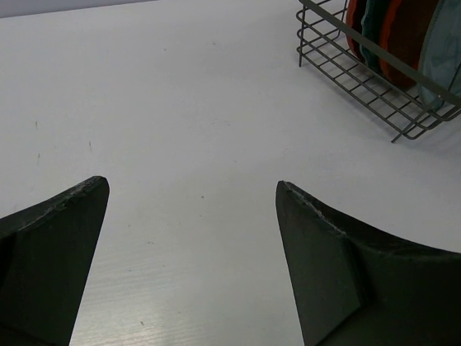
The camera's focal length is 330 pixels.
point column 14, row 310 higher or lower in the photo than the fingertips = Lower.
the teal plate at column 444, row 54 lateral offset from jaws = 0.283 m right.
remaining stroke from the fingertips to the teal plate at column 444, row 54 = 0.241 m.
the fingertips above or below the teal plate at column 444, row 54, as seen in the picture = Below.
